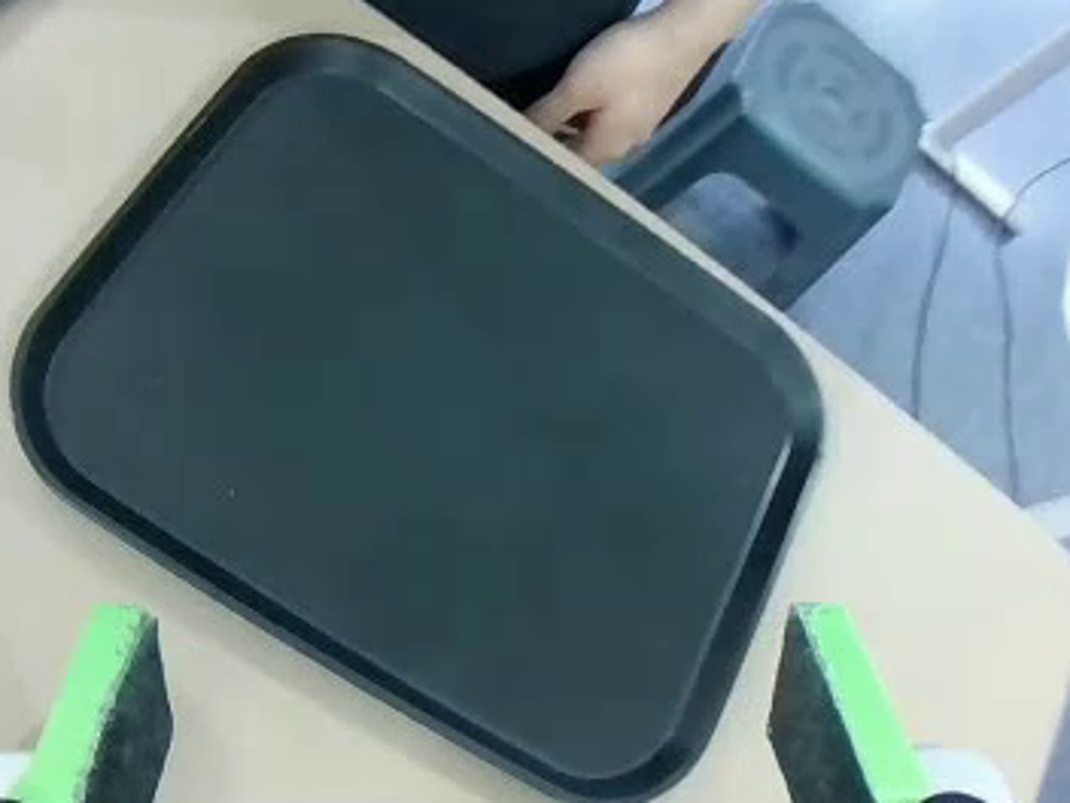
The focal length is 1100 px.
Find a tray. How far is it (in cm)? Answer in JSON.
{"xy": [405, 396], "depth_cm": 48.5}
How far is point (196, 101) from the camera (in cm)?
49.2
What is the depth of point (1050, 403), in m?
1.878
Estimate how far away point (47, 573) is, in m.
0.408
